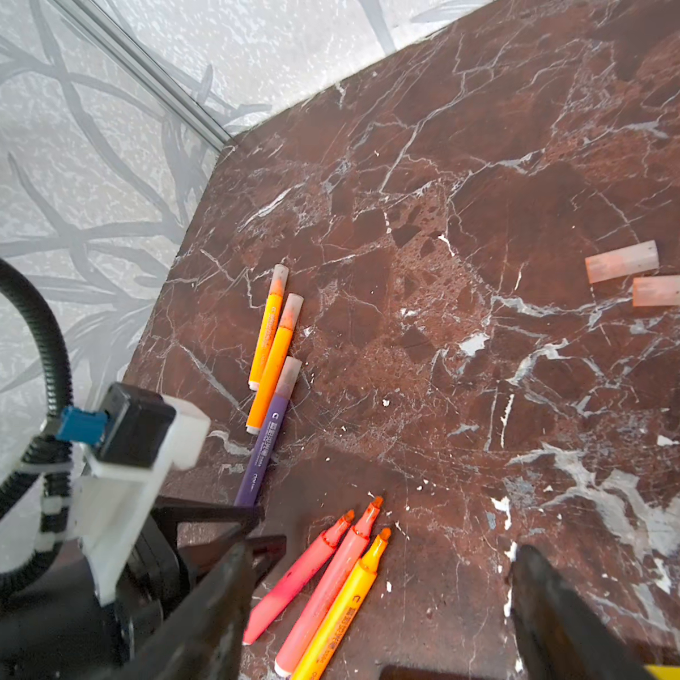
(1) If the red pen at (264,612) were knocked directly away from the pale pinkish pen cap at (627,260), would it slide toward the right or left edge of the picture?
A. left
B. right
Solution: A. left
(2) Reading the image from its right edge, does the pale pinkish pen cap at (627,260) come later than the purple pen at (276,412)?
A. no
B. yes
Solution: A. no
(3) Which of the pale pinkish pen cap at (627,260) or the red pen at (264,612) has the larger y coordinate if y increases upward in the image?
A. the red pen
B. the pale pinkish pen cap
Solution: B. the pale pinkish pen cap
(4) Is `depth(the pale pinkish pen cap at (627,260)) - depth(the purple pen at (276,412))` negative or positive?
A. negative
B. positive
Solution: A. negative
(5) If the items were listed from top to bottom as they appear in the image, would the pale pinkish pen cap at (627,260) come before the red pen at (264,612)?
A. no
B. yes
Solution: B. yes
